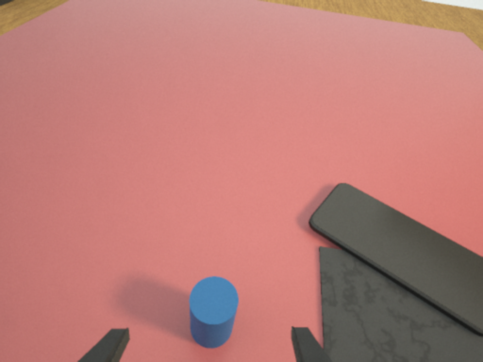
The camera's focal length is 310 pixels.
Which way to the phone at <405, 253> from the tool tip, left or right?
right
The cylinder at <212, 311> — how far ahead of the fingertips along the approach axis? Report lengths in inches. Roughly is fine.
3 in
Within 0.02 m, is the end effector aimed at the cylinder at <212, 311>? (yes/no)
no
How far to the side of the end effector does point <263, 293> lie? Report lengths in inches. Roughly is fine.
right 1 in
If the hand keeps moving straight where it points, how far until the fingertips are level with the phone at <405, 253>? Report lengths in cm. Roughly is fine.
16 cm
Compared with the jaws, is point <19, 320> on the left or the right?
left
